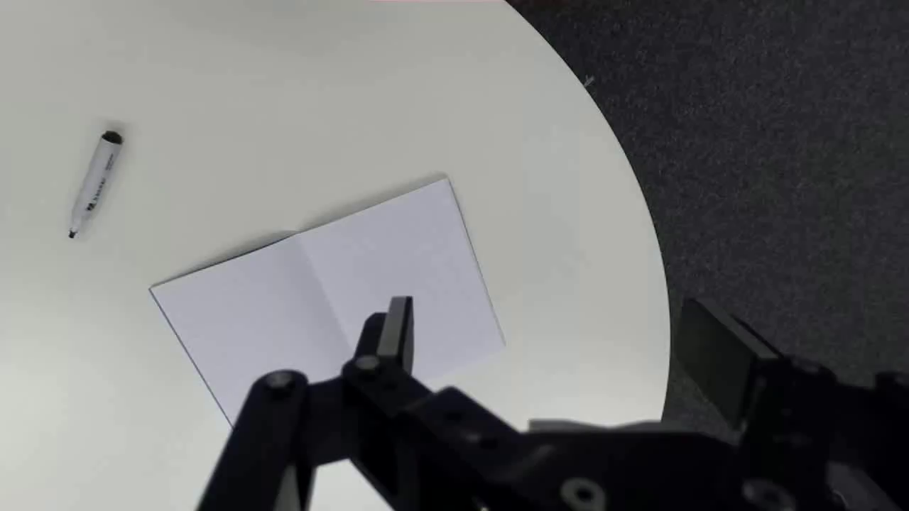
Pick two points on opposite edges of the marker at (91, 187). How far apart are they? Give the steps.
Physical size ≈ 12.2 cm
Edge pixels: (72, 238), (115, 130)
Size in the image = √((115 - 72)² + (238 - 130)²) = 116 px
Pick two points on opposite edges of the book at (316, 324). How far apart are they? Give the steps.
Physical size ≈ 35.0 cm
Edge pixels: (196, 369), (478, 264)
Size in the image = √((478 - 196)² + (369 - 264)²) = 301 px
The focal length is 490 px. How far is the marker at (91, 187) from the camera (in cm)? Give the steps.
Distance = focal length · physical size / size in the image = 490 · 12.2 / 116 = 51.5 cm
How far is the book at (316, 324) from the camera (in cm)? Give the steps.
Distance = focal length · physical size / size in the image = 490 · 35.0 / 301 = 57.0 cm
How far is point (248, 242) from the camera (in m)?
0.531
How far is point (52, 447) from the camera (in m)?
0.576
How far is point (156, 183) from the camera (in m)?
0.502
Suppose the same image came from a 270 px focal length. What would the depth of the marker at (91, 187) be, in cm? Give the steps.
Distance = focal length · physical size / size in the image = 270 · 12.2 / 116 = 28.4 cm
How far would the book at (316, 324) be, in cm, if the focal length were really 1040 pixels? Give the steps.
Distance = focal length · physical size / size in the image = 1040 · 35.0 / 301 = 120.9 cm
